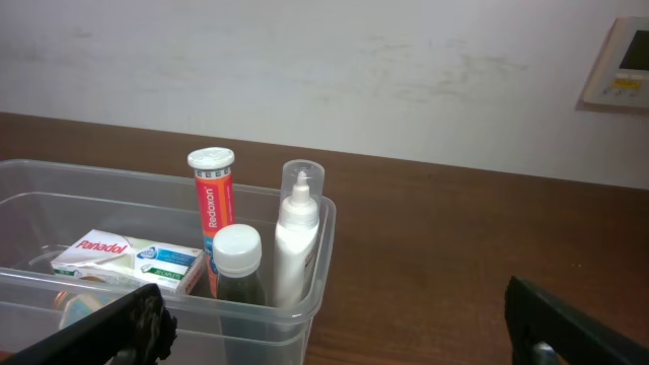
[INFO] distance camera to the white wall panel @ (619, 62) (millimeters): 484
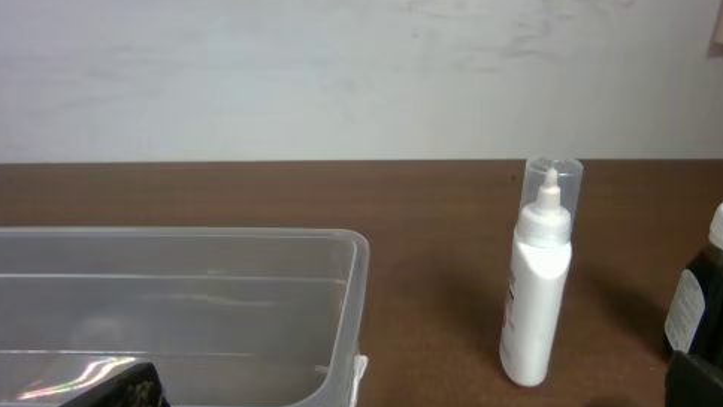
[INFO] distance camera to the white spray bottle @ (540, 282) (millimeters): 254
